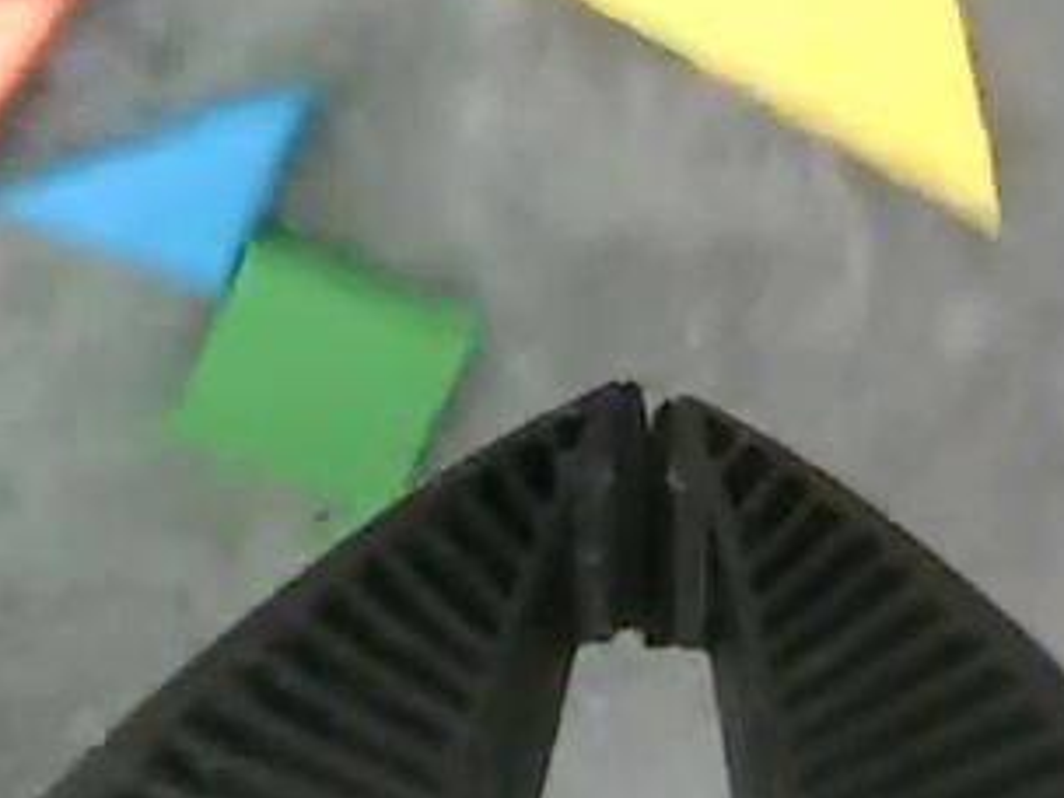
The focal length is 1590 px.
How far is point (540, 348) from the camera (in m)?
0.251
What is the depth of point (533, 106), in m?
0.238
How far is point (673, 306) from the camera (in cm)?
25.1
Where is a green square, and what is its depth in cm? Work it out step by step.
Pixel: (327, 369)
Endpoints: (215, 326), (433, 421)
Size in the image = √((433 − 215)² + (421 − 326)²) = 238 px
True size ≈ 3.5 cm
Distance = focal length × true size / size in the image = 1590 × 3.5 / 238 = 23.4 cm
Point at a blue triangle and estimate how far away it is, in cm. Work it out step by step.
Pixel: (173, 201)
Endpoints: (148, 135), (207, 292)
Size in the image = √((207 − 148)² + (292 − 135)²) = 168 px
True size ≈ 2.5 cm
Distance = focal length × true size / size in the image = 1590 × 2.5 / 168 = 23.7 cm
